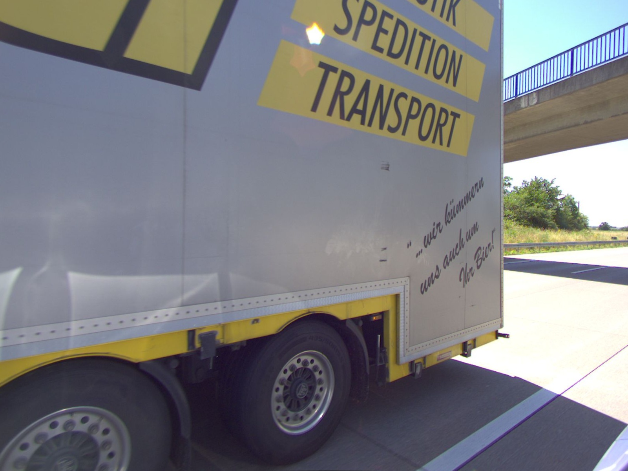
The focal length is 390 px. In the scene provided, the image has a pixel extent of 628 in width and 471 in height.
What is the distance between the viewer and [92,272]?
170 cm

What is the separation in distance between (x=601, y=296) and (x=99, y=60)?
10.3m

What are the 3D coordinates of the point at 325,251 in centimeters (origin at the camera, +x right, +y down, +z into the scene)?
(8, 10, 251)

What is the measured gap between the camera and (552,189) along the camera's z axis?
54825 millimetres

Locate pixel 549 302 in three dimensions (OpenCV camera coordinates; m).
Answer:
(4.89, 1.34, 7.92)

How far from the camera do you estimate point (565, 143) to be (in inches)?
678

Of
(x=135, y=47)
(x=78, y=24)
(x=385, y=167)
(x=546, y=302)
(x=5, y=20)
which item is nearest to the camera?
(x=5, y=20)

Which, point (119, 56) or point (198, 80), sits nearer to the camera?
point (119, 56)

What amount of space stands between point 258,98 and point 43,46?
3.22ft

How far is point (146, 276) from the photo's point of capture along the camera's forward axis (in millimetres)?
1824

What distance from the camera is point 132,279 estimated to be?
1781mm

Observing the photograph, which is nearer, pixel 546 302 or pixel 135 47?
pixel 135 47

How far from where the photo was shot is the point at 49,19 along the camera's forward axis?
5.24ft

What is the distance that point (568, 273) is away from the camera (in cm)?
1334

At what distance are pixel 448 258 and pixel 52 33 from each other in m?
3.05

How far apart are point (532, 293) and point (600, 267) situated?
30.6 ft

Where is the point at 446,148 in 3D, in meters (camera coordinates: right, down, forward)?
(1.18, -0.74, 3.40)

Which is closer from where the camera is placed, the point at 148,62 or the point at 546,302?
the point at 148,62

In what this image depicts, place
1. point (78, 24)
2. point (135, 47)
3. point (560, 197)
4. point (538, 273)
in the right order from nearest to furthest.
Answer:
point (78, 24), point (135, 47), point (538, 273), point (560, 197)

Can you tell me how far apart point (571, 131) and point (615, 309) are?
10.6 meters

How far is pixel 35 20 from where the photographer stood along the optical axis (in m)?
1.56

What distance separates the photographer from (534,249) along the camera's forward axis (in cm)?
2886

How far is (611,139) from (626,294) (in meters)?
10.2
